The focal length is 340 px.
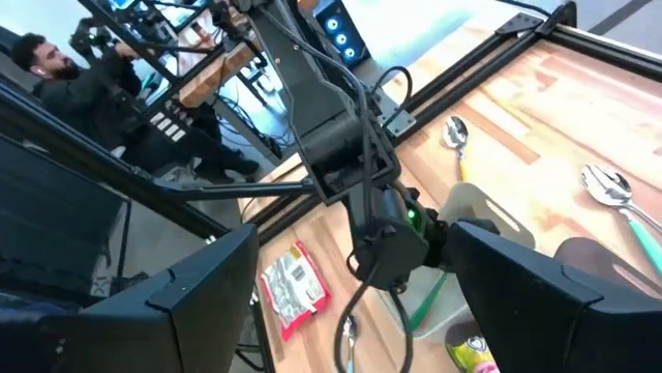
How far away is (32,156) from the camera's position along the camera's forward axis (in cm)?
264.5

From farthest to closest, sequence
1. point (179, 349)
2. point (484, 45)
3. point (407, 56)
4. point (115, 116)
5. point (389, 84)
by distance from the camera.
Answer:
point (407, 56) > point (115, 116) > point (389, 84) > point (484, 45) > point (179, 349)

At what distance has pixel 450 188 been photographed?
56.2 cm

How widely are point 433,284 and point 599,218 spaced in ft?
0.745

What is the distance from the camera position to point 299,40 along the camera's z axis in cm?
32.5

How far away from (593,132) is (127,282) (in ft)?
2.843

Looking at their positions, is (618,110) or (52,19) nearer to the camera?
(618,110)

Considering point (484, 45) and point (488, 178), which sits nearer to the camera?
point (488, 178)

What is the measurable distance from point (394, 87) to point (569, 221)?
45.8 centimetres

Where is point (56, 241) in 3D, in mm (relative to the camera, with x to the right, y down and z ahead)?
(-2156, 462, 2631)

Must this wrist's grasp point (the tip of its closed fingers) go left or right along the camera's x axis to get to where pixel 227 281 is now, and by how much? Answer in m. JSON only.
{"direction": "left", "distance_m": 0.035}

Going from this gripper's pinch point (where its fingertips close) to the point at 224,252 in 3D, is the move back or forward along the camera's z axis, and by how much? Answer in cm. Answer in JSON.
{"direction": "back", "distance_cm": 2.6}

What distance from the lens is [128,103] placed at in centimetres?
161.9

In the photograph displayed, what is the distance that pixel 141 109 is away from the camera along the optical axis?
5.414 feet

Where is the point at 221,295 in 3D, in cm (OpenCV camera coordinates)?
(-2.5, 2.6, 7.8)

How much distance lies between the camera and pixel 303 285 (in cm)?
57.1

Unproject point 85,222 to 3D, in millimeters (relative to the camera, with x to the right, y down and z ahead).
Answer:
(-2107, 334, 2882)

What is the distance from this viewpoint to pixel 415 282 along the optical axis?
50.0cm

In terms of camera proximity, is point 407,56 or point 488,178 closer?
point 488,178

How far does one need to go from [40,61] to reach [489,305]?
227.0 cm

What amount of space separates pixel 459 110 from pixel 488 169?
0.155m

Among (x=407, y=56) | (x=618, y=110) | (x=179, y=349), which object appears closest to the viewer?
(x=179, y=349)

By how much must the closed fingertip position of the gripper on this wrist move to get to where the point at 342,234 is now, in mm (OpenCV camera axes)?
(16, 76, 517)

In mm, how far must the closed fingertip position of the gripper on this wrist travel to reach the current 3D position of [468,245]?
32

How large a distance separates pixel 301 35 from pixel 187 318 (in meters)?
0.321

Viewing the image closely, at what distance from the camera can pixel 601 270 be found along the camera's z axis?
1.166 ft

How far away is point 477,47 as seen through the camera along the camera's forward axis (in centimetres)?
67.9
